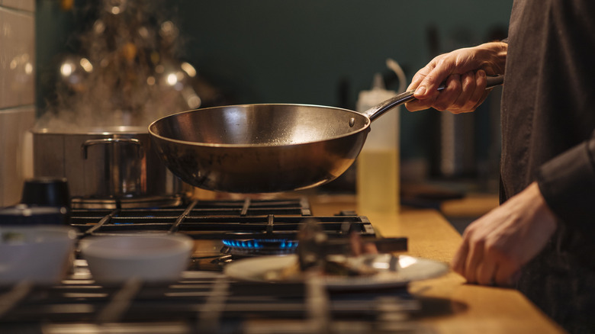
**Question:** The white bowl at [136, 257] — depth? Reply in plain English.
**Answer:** Estimated at 1.011 m.

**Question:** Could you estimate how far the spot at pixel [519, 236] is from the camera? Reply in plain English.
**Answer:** It's roughly 1.099 m from the lens.

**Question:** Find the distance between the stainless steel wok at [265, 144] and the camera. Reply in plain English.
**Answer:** Somewhere near 1.317 m.

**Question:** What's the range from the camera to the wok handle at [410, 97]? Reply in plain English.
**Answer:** 1.378 m or so.

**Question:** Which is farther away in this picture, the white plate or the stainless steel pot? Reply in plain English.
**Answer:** It would be the stainless steel pot.

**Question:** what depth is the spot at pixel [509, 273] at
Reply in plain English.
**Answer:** 1.116 m, roughly.

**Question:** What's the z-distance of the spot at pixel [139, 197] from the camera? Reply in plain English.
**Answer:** 1.500 m or so.

